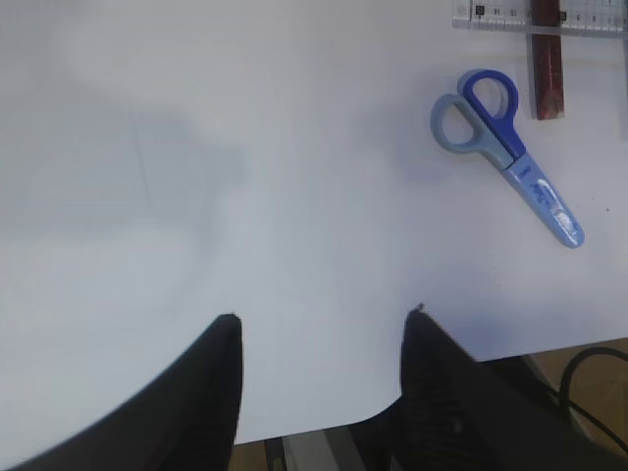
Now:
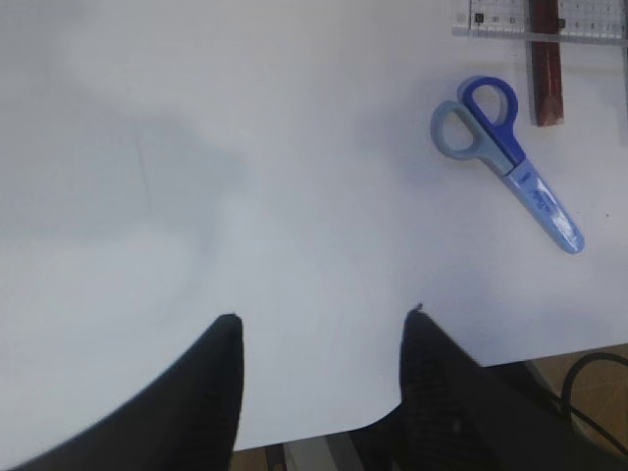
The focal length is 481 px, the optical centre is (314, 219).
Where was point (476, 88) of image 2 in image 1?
[477, 81]
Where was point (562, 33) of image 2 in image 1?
[564, 26]
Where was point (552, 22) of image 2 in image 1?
[554, 14]
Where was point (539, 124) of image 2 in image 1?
[539, 117]
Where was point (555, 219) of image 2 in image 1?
[555, 213]
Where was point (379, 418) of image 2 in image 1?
[378, 412]
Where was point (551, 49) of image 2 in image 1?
[553, 42]
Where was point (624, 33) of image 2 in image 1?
[625, 26]
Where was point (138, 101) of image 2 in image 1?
[136, 94]
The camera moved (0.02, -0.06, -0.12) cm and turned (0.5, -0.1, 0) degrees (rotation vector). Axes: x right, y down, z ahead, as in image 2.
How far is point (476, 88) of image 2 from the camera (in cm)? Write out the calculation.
Match in image 1: (477, 81)
Lens distortion: small
With the camera's turn undone = (477, 81) rotated by (-0.5, 0.1, 0) degrees = (478, 85)
Shift in y = 85 - 88 = -3 px, too small to triangulate
Depth ≈ 28.6 cm
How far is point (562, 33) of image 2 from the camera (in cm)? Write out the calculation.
Match in image 1: (564, 26)
Lens distortion: small
With the camera's turn undone = (564, 26) rotated by (-0.5, 0.1, 0) degrees = (564, 31)
Shift in x = 564 - 562 = 2 px, too small to triangulate
Depth ≈ 28.6 cm
